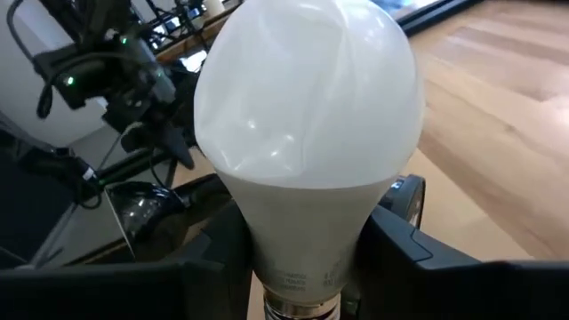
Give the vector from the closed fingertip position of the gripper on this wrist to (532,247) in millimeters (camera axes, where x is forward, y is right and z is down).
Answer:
(117, 188, 51)

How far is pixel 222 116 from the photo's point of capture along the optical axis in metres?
0.069

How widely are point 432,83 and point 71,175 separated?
753 mm

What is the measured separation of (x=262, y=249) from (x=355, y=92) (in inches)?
1.94

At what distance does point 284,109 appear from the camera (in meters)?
0.064

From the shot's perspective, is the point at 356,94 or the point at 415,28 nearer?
the point at 356,94

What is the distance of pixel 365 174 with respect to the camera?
0.210 feet

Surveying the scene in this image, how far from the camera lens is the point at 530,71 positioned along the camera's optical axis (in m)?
0.372

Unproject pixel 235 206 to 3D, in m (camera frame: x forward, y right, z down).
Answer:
(0.090, -0.015, 0.014)

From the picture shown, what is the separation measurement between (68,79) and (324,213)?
41.1 cm

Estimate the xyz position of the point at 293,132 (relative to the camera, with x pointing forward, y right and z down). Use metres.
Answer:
(0.063, 0.002, -0.006)

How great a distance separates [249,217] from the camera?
0.250ft

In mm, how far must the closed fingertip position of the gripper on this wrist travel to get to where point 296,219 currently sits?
42

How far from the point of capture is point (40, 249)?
2.254 metres

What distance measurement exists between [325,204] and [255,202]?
1.7 centimetres

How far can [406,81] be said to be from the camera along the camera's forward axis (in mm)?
67

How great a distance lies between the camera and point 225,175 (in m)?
0.069

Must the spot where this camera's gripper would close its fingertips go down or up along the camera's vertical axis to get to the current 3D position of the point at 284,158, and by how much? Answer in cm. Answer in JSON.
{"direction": "up", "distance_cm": 1.9}

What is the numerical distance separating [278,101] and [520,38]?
0.544 metres

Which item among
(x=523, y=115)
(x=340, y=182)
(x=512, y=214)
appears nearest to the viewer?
(x=340, y=182)

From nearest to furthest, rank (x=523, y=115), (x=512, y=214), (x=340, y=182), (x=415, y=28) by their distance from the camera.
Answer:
(x=340, y=182)
(x=512, y=214)
(x=523, y=115)
(x=415, y=28)

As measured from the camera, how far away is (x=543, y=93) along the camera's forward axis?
33.6 cm

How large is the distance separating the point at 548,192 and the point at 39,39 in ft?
12.765

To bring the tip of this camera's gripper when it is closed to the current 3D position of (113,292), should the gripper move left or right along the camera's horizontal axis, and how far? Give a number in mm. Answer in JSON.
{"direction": "left", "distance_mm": 31}

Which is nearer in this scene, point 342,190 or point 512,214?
point 342,190

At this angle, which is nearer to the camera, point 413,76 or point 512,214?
point 413,76

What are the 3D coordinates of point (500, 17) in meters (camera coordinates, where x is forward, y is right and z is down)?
(0.500, 0.382, -0.251)
